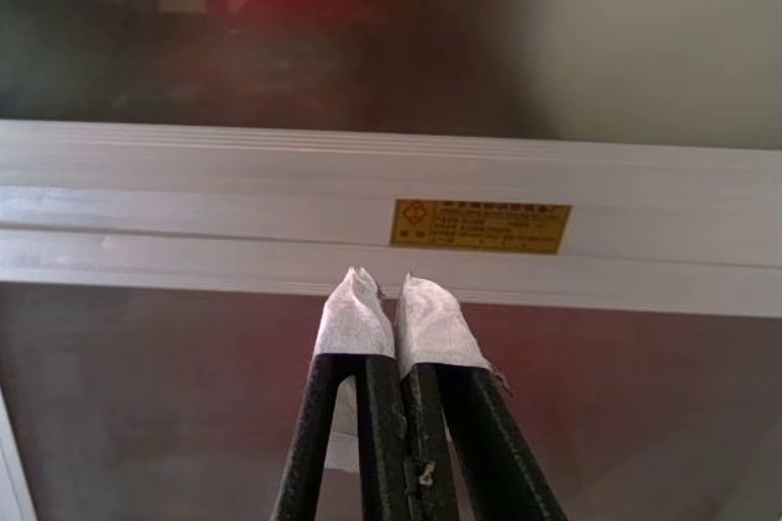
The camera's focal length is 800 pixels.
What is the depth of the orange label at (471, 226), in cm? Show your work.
Real size ≈ 8.6 cm
Edges: (393, 224), (564, 230)
Apparent size = √((564 − 393)² + (230 − 224)²) = 171 px
Depth = focal length × real size ÷ apparent size = 800 × 8.6 ÷ 171 = 40.2 cm
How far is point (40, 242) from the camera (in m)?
0.402
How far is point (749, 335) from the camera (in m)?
0.444
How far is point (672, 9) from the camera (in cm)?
33.7
